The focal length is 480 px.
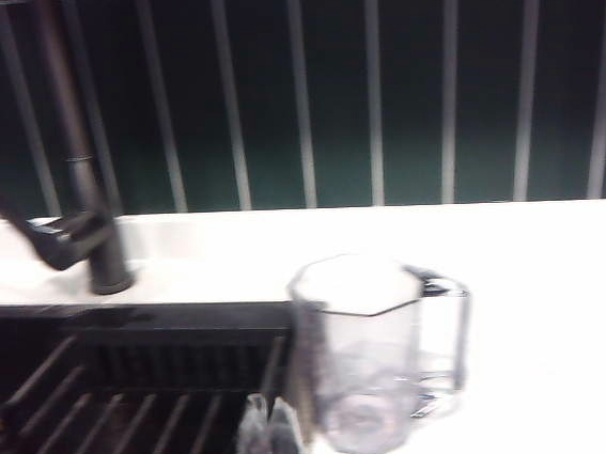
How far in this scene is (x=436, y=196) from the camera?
542 millimetres

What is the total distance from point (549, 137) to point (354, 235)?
0.231m

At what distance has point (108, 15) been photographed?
50.9 centimetres

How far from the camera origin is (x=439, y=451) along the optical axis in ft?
0.946

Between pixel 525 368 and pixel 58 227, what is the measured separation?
0.408 metres

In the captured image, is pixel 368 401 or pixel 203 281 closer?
pixel 368 401

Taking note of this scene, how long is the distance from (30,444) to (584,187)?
573 millimetres

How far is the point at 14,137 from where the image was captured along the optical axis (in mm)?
565

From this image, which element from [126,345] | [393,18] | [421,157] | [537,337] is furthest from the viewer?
[421,157]

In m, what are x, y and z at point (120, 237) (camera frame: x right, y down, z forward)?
(-0.192, 0.011, 0.518)

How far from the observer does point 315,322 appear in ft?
0.850

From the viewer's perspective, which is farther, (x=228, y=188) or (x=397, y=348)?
(x=228, y=188)

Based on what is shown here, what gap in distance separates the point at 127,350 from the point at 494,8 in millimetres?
476

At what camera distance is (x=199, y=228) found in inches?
22.46

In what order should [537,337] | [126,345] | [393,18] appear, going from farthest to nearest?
[393,18] > [126,345] > [537,337]

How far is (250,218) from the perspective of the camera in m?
0.561

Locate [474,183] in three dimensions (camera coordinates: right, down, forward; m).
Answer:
(0.189, -0.048, 0.533)

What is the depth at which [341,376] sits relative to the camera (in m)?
0.268

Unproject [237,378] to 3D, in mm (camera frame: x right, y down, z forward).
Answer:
(-59, 138, 444)

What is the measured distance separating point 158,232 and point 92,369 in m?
0.177

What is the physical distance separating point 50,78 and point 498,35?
0.429 m

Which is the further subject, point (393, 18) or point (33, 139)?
point (33, 139)

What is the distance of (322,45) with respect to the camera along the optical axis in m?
0.500
